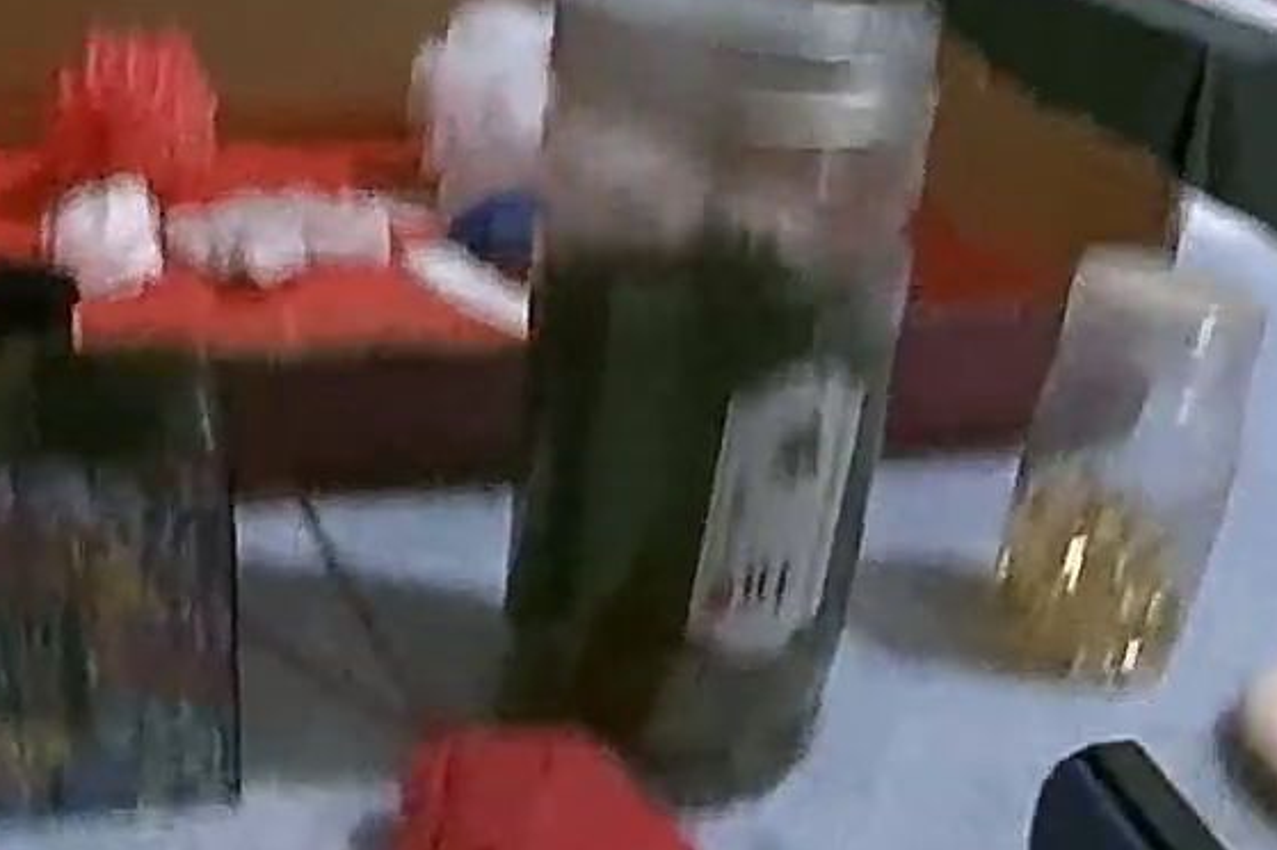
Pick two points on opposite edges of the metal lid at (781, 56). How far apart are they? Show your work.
Actual size ≈ 5.2 cm
Edges: (557, 23), (932, 79)
Size in the image = √((932 - 557)² + (79 - 23)²) = 379 px
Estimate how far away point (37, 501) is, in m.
0.18
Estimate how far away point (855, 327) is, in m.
0.19
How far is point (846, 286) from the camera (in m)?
0.19
